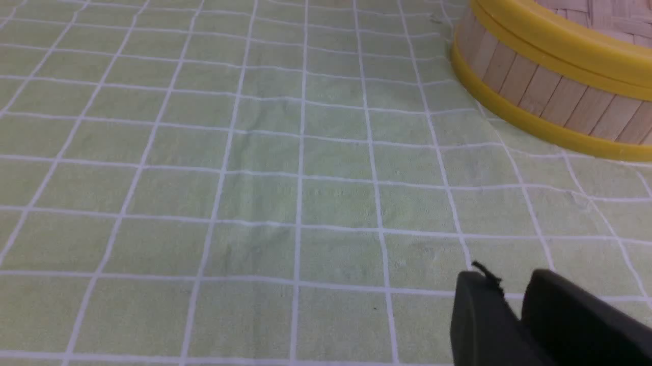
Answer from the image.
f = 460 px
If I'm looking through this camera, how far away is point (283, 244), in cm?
24.9cm

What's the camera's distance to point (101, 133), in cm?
29.0cm

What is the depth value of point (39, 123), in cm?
28.9cm

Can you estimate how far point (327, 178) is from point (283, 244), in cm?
5.9cm

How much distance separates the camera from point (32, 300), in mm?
210mm

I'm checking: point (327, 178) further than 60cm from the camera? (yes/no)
No

